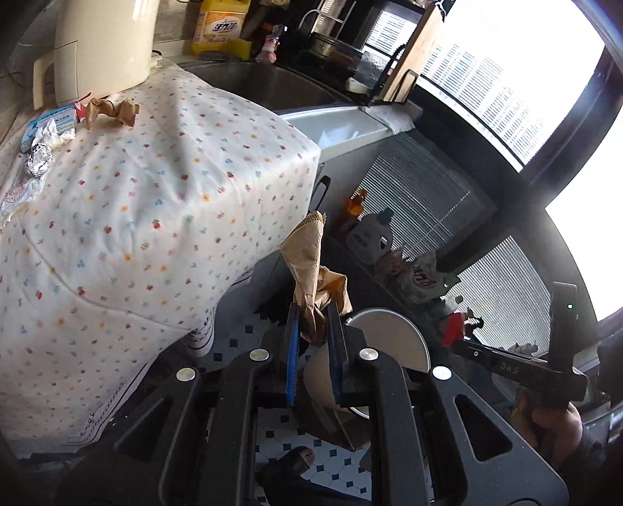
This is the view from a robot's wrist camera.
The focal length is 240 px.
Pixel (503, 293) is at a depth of 0.72 m.
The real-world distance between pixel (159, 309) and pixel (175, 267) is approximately 0.06 m.
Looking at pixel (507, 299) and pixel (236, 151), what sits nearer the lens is pixel (236, 151).
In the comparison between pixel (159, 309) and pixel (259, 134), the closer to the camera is pixel (159, 309).
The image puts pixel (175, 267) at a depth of 0.21 m.
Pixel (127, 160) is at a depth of 0.19 m.
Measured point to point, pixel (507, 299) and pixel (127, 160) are 1.17 m apart.
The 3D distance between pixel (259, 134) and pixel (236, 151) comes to 0.05 m.
